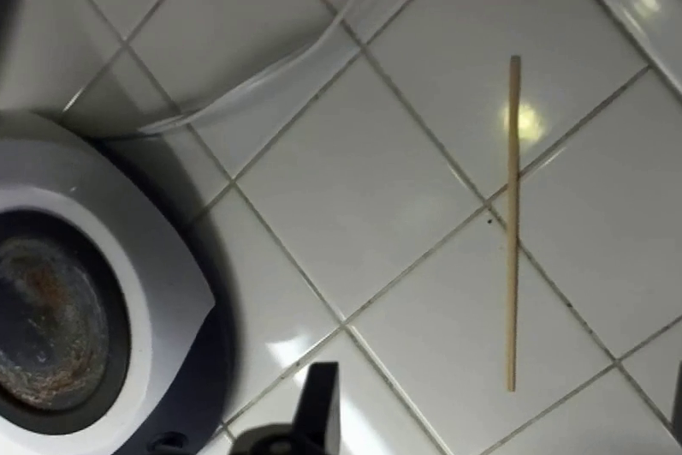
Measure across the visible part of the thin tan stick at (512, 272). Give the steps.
Real size ≈ 18.1 cm
Endpoints: (511, 392), (515, 56)
Size in the image = √((515 − 511)² + (392 − 56)²) = 336 px
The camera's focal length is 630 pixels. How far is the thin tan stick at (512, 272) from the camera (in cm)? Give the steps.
Distance from the camera = focal length × real size ÷ size in the image = 630 × 18.1 ÷ 336 = 33.9 cm
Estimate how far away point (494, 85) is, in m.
0.335
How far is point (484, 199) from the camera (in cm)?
34.4
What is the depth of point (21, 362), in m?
0.390
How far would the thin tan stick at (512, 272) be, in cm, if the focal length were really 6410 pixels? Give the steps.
Distance from the camera = focal length × real size ÷ size in the image = 6410 × 18.1 ÷ 336 = 345.3 cm
